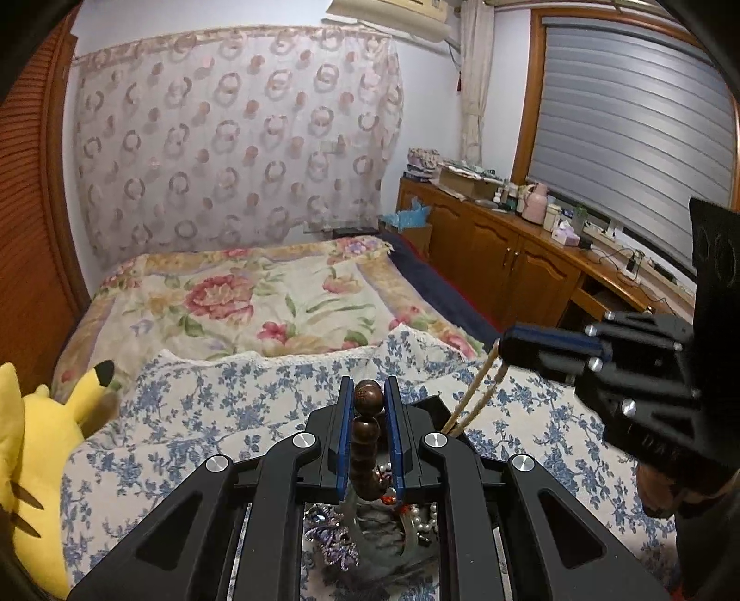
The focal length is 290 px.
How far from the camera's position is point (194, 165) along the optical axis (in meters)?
1.333

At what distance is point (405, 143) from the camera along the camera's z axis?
73.94 inches

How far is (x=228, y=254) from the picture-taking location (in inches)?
43.93

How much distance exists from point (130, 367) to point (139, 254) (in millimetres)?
1402

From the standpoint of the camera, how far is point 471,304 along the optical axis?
39.77 inches

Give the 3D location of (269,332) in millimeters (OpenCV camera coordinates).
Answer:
(-284, 49, 775)

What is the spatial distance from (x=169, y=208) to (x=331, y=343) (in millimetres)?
1532

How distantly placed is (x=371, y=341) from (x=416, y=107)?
1901 millimetres

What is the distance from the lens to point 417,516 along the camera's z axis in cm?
18.2

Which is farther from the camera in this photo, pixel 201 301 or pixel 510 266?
pixel 510 266

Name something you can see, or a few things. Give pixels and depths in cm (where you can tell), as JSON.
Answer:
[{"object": "blue floral cloth", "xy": [222, 407], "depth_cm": 50.1}, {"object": "yellow plush toy", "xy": [42, 462]}, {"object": "wooden cabinet", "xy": [518, 259], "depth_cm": 129.0}, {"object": "flowered blanket", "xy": [259, 297], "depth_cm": 91.7}, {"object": "dark brown wooden bead string", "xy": [368, 426]}, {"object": "dark tray", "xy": [428, 407]}]

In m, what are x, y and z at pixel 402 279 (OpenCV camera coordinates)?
(0.129, -0.142, 1.120)

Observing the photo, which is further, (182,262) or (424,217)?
(424,217)

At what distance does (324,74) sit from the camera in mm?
1332

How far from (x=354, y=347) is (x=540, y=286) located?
3.279ft

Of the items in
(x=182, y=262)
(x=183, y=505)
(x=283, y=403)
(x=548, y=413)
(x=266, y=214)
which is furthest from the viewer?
(x=266, y=214)

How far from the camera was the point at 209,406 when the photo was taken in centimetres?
48.3

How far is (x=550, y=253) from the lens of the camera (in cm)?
112.2
